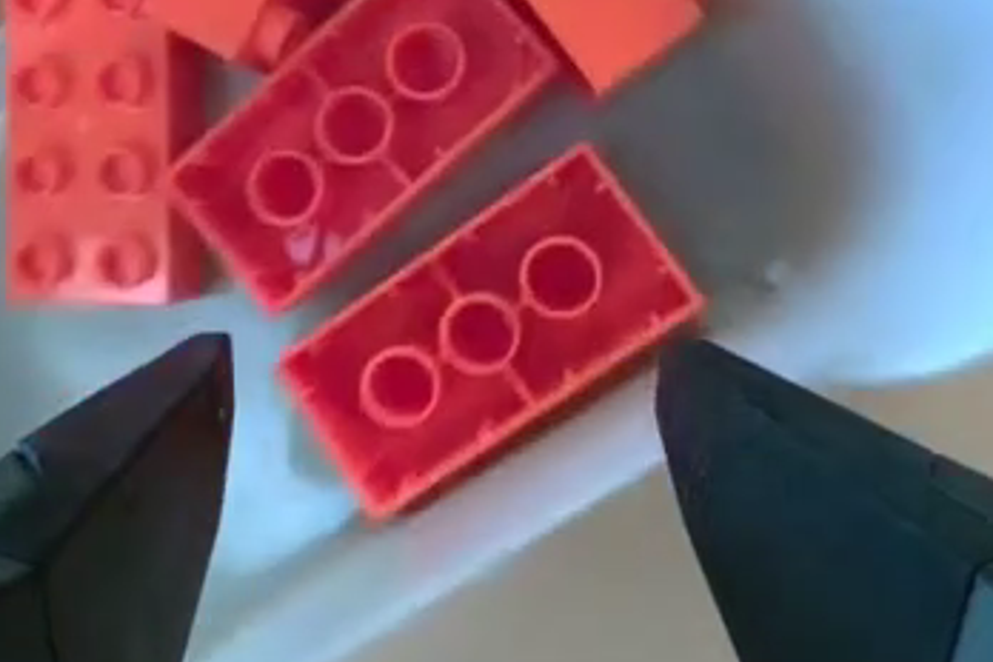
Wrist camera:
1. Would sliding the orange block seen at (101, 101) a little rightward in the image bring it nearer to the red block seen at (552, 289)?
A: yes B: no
A
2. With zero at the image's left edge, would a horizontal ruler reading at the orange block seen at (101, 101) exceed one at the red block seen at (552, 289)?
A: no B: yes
A
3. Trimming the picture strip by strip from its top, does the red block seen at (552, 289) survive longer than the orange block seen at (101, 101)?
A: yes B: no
A
